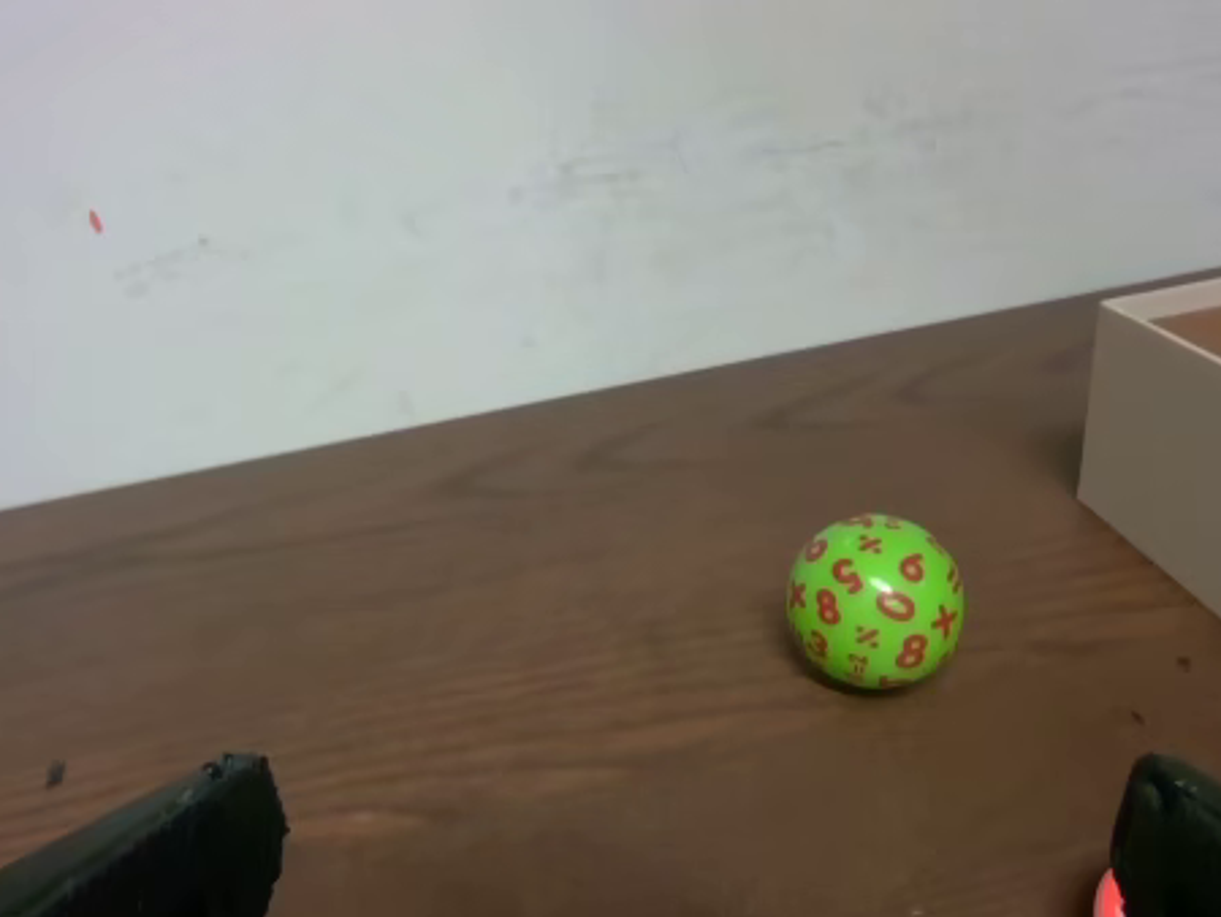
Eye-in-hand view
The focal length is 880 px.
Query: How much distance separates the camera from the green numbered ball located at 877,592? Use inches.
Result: around 12.2 in
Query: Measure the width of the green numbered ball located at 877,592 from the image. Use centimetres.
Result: around 6.3 cm
